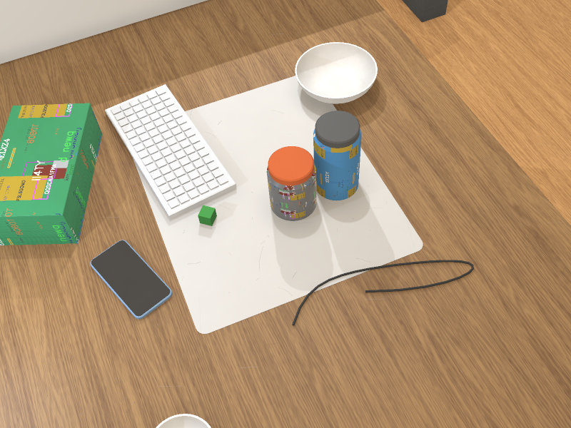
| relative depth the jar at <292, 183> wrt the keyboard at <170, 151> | -6.6 inches. |
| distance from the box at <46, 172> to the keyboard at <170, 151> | 8.7 inches. |
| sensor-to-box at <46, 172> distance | 44.1 inches. |
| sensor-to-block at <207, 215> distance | 44.4 inches. |
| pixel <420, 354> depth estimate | 38.9 inches. |
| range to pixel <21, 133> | 46.4 inches. |
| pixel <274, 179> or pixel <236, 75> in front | Pixel <274, 179>. |
